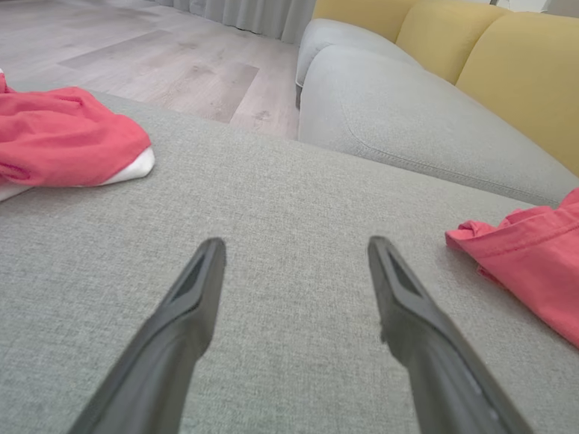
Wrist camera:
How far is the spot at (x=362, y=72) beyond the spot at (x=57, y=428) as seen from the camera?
~87.9cm

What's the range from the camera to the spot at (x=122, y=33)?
~210.2cm

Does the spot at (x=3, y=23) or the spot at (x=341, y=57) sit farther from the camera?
the spot at (x=3, y=23)

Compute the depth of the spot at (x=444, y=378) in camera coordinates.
~6.5cm

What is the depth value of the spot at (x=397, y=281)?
~8.7cm

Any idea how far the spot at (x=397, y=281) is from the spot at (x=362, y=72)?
~102.4cm

